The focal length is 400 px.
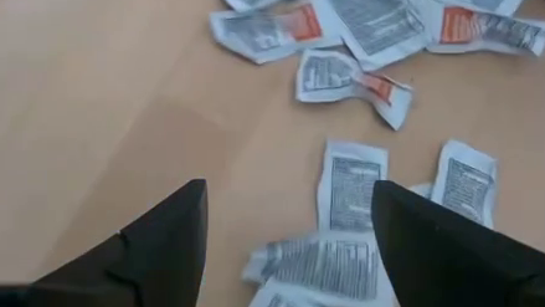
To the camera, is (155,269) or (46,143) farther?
(46,143)

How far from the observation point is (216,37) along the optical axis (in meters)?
0.19

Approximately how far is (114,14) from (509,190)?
20.4 centimetres

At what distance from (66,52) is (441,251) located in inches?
6.96

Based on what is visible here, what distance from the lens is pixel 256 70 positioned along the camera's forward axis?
19.0 cm

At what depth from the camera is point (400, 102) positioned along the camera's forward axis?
196mm

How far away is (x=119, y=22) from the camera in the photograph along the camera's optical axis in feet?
0.61

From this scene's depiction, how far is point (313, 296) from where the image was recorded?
0.17 m

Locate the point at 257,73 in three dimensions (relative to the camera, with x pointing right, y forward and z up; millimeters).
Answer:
(-7, 190, 38)

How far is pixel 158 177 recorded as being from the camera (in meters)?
0.17

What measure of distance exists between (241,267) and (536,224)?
0.443 ft

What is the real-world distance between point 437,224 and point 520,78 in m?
0.17

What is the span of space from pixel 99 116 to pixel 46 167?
0.101ft

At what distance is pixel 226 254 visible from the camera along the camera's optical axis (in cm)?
16.7

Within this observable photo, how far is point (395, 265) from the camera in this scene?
0.302ft

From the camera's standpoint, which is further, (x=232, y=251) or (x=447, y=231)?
(x=232, y=251)

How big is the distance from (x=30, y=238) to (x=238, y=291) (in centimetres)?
8.7

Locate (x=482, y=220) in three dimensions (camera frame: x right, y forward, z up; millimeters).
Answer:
(92, 185, -29)

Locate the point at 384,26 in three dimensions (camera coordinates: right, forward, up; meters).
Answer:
(0.056, 0.203, 0.064)

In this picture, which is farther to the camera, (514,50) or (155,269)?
(514,50)

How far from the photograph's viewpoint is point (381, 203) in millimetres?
97
